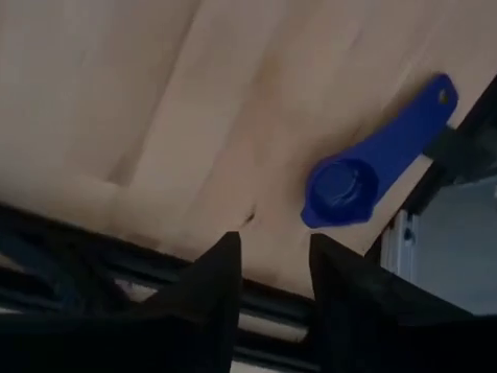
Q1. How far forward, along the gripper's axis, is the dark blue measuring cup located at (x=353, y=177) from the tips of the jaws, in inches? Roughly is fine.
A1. 5 in

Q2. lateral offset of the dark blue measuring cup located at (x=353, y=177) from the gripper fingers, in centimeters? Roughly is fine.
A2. 6 cm to the right

